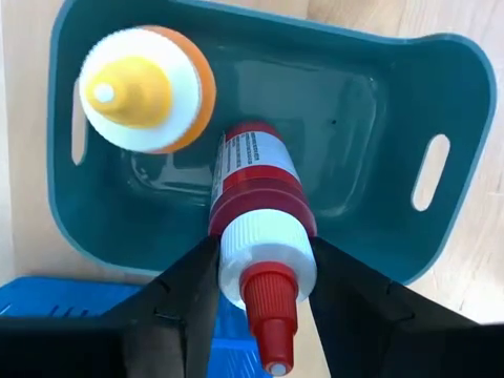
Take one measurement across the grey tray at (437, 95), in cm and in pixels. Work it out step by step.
Actual size ≈ 15.7 cm
Edges: (47, 131), (482, 149)
Apparent size = √((482 - 47)² + (149 - 131)²) = 435 px
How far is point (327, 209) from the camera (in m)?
0.190
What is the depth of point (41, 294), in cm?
17.1
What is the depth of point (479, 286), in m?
0.219
